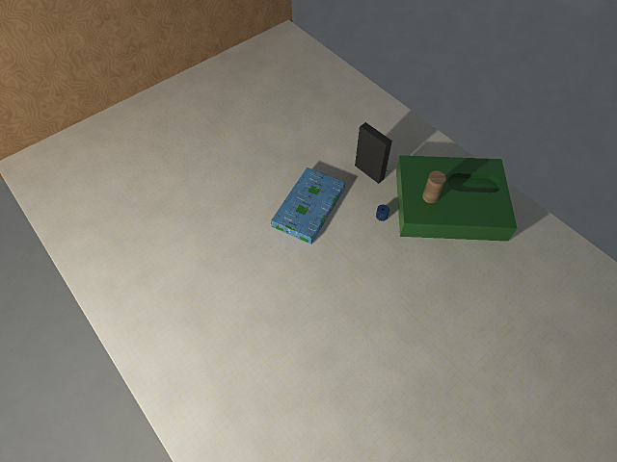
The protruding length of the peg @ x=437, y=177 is 5.6 cm.
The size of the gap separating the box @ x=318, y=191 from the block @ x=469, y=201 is 10.3 cm.
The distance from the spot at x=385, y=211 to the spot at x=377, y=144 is 12.2 cm.
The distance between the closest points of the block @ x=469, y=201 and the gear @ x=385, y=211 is 2.0 cm.
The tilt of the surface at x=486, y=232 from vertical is 0°.
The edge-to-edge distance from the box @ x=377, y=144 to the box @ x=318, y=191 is 5.7 cm.
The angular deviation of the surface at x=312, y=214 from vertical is 90°.
